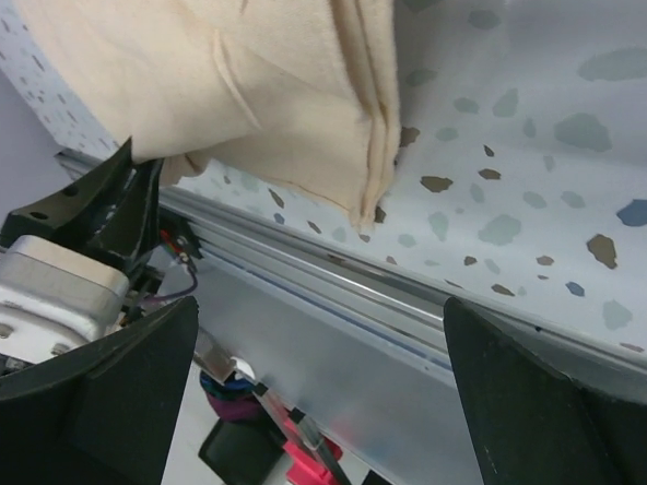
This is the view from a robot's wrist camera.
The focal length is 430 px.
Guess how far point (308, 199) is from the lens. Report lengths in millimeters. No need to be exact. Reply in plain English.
316 millimeters.

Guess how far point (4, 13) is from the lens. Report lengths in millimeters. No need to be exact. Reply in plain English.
461 millimeters.

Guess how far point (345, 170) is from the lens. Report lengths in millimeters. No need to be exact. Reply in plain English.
257 millimeters.

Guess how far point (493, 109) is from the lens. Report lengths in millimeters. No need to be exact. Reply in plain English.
178 millimeters.

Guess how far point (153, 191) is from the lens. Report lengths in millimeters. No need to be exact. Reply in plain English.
261 millimeters.

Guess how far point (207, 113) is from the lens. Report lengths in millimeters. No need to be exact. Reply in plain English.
214 millimeters.

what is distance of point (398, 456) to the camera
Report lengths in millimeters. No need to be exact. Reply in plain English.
Roughly 624 millimeters from the viewpoint.

